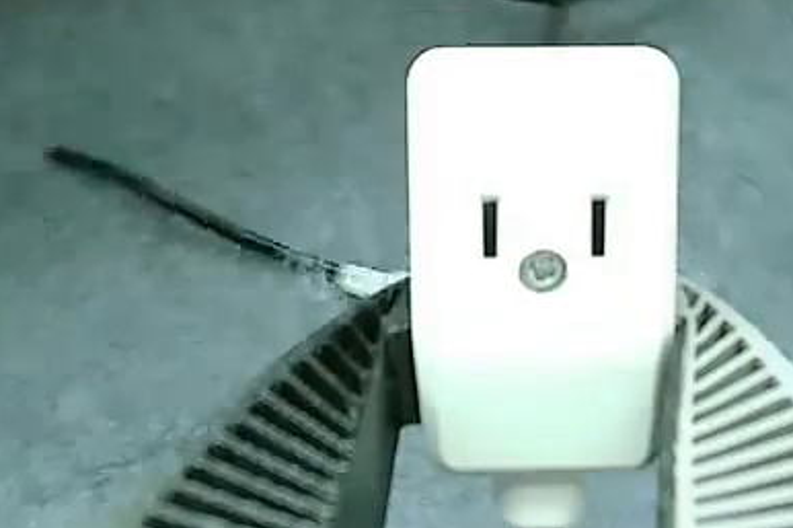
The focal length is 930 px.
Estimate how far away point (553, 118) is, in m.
0.110
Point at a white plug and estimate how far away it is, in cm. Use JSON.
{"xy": [541, 146], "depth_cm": 11.0}
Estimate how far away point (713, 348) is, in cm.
10.7
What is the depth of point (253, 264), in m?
0.329
